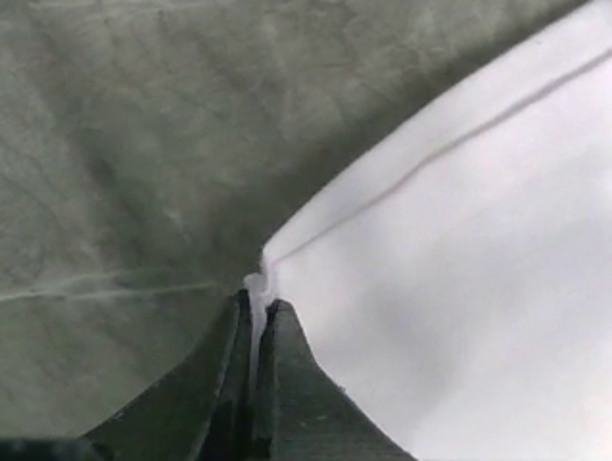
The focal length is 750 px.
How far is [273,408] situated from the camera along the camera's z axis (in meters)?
0.090

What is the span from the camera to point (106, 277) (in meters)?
0.180

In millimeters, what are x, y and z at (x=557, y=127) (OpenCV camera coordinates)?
(67, -27, 201)

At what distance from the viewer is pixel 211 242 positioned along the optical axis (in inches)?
7.29

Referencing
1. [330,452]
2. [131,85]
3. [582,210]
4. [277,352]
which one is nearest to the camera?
[330,452]

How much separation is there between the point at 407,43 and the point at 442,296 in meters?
0.070

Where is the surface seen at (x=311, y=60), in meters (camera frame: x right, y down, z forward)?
(0.001, -0.040, 0.176)

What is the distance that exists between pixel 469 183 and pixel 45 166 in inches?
4.19

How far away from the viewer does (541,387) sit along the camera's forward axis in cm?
23.1

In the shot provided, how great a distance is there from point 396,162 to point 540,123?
4.1 centimetres

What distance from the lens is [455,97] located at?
0.189 metres

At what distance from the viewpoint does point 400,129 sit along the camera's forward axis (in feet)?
0.619

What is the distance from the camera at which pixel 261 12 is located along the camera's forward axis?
6.61 inches

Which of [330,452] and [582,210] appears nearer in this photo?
[330,452]

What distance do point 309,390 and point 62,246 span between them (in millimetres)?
97

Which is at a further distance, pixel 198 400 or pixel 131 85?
pixel 131 85

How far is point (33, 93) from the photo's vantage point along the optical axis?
0.158 metres

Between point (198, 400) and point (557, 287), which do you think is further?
point (557, 287)

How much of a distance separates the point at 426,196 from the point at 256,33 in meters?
0.062

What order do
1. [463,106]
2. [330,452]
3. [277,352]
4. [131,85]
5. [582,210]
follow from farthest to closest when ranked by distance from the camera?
[582,210] → [463,106] → [131,85] → [277,352] → [330,452]

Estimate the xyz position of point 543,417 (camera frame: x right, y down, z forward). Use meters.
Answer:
(0.075, 0.059, 0.236)

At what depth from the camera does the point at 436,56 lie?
18.6cm

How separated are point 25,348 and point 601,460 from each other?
189 millimetres
